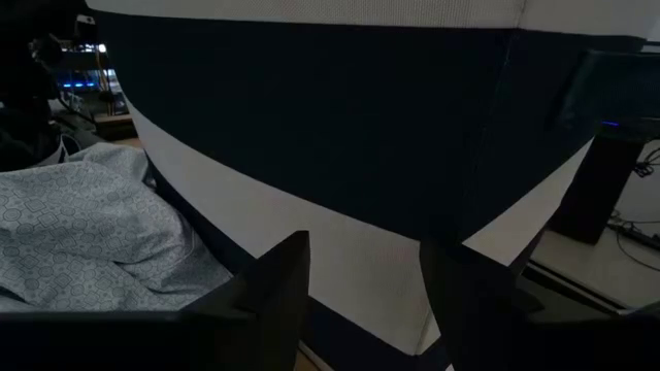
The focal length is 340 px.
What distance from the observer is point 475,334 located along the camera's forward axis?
72mm

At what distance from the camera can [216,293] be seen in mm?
66

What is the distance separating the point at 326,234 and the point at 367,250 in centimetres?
2.2

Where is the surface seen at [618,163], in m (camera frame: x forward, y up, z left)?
(1.696, 0.125, -1.470)

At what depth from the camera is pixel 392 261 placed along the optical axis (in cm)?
12.8

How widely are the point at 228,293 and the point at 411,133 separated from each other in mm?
71

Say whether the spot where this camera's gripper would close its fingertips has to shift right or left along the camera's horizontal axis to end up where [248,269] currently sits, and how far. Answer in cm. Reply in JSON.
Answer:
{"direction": "left", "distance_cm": 3.0}

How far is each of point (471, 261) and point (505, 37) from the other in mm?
54

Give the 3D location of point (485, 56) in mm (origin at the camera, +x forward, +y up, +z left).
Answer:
(82, 33, -38)

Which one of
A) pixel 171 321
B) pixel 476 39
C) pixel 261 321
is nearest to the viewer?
pixel 171 321

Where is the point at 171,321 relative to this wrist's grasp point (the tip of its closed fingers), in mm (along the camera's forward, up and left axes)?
(-74, 4, 27)

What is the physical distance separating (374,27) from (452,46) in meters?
0.023

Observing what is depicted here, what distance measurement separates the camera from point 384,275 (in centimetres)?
13.4

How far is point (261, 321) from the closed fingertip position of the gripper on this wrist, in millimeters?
56

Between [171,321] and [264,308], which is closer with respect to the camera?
[171,321]

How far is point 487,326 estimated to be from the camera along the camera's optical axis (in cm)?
6.8

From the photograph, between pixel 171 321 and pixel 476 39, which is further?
pixel 476 39

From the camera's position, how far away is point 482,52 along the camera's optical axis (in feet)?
0.270

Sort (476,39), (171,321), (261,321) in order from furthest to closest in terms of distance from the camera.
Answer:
(476,39) > (261,321) > (171,321)

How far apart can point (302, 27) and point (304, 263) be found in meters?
0.077

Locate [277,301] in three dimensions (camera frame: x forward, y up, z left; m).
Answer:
(0.068, -0.023, 0.011)

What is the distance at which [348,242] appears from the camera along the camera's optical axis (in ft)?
0.462

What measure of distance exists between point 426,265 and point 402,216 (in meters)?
0.022

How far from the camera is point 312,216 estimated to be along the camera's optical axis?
5.94 inches

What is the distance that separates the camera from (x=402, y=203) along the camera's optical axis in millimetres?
116
